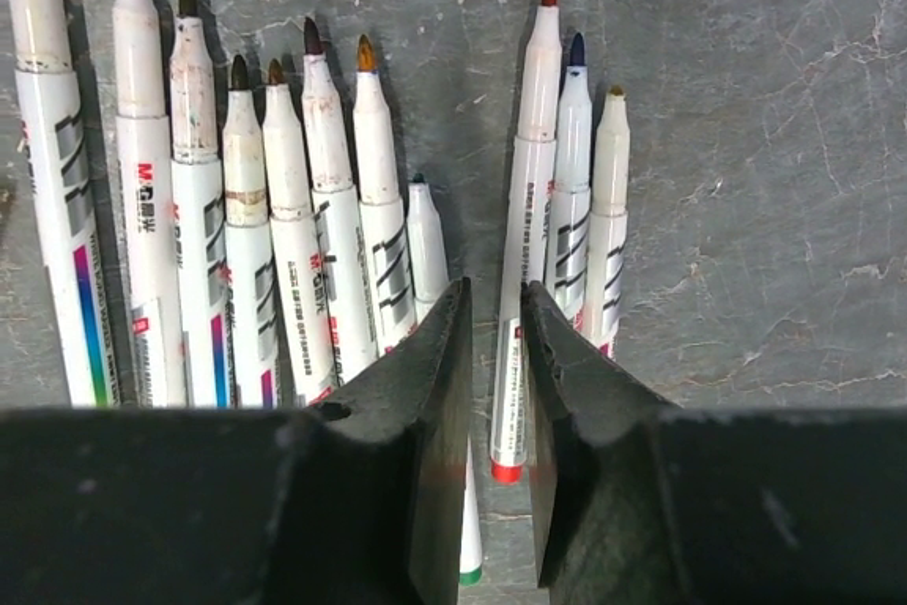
Does the pen at <43, 73> lie left or right of the jaws? Answer in a sentence. From the hand's current position, the pen at <43, 73> is to the left.
Tell me how much farther the gripper must advance to line up with the pen at <43, 73>. Answer in a sentence. The gripper's remaining advance to be level with the pen at <43, 73> is 1.7 centimetres.
